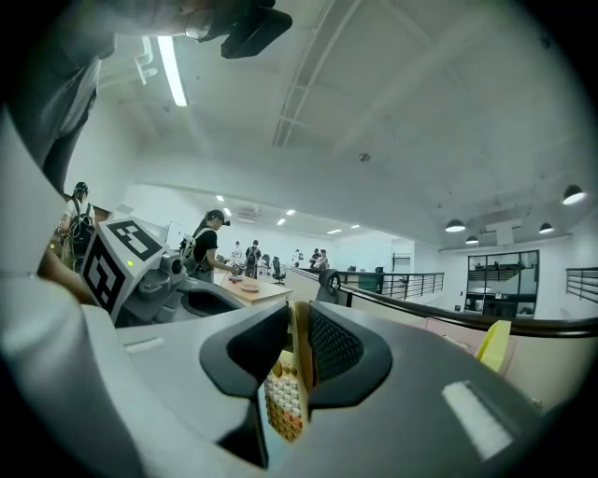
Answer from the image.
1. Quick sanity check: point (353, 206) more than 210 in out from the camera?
No
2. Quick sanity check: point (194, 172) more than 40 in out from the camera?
Yes
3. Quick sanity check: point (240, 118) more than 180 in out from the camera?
No
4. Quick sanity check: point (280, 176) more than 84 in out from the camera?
Yes
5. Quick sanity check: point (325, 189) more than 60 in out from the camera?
Yes
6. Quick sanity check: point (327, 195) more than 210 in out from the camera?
No
